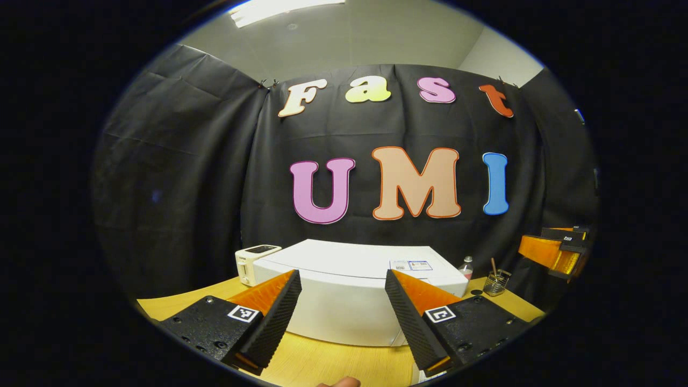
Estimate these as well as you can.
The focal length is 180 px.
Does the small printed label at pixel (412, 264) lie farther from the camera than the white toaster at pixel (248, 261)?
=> no
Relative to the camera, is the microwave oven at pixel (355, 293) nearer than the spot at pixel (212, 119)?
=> yes
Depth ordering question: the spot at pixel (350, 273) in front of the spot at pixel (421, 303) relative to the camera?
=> no
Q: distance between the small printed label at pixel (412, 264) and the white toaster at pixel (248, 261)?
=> 54.7 cm
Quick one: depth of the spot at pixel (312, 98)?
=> 79.6 cm
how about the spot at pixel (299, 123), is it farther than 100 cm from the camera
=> no
